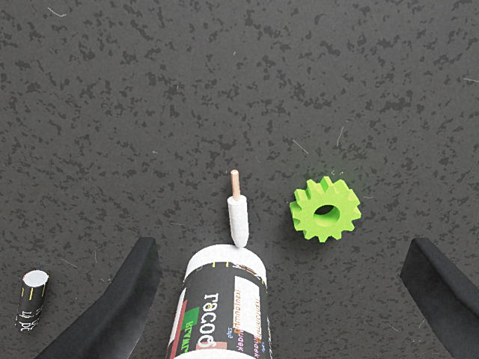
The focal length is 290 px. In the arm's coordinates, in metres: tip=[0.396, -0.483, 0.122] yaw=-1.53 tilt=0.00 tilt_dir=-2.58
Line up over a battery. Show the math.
Battery: pixel (31, 299)
Going straight down, the gripper lands at: (265, 155)
Offset right in the image ≈ -0.153 m
Offset up in the image ≈ -0.097 m
Image right, in the arm's axes = (cos(yaw), sin(yaw)) = (cos(-1.53), sin(-1.53)) = (0.041, -0.999)
Image up, in the arm's axes = (-sin(yaw), cos(yaw)) = (0.999, 0.041)
Move = offset right * image right + offset up * image up = -0.153 * (0.041, -0.999) + (-0.097) * (0.999, 0.041) = (-0.103, 0.149) m
Goal = tip + move = (0.396, -0.483) + (-0.103, 0.149) = (0.293, -0.334) m
Length of the move = sqrt((-0.103)^2 + 0.149^2) = 0.181 m
Already lined up (within 0.02 m)? 0.181 >= 0.02, so no
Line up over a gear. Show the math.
Gear: pixel (329, 219)
Going straight down, the gripper lands at: (265, 155)
Offset right in the image ≈ 0.037 m
Offset up in the image ≈ -0.038 m
Image right, in the arm's axes = (cos(yaw), sin(yaw)) = (cos(-1.53), sin(-1.53)) = (0.041, -0.999)
Image up, in the arm's axes = (-sin(yaw), cos(yaw)) = (0.999, 0.041)
Move = offset right * image right + offset up * image up = 0.037 * (0.041, -0.999) + (-0.038) * (0.999, 0.041) = (-0.036, -0.039) m
Goal = tip + move = (0.396, -0.483) + (-0.036, -0.039) = (0.360, -0.522) m
Length of the move = sqrt((-0.036)^2 + (-0.039)^2) = 0.053 m
Already lined up (within 0.02 m)? 0.053 >= 0.02, so no
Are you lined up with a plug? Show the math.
Plug: pixel (238, 213)
Going straight down, the gripper lands at: (265, 155)
Offset right in the image ≈ -0.015 m
Offset up in the image ≈ -0.030 m
Image right, in the arm's axes = (cos(yaw), sin(yaw)) = (cos(-1.53), sin(-1.53)) = (0.041, -0.999)
Image up, in the arm's axes = (-sin(yaw), cos(yaw)) = (0.999, 0.041)
Move = offset right * image right + offset up * image up = -0.015 * (0.041, -0.999) + (-0.030) * (0.999, 0.041) = (-0.031, 0.014) m
Goal = tip + move = (0.396, -0.483) + (-0.031, 0.014) = (0.365, -0.469) m
Length of the move = sqrt((-0.031)^2 + 0.014^2) = 0.034 m
Lined up (within 0.02 m)? 0.034 >= 0.02, so no
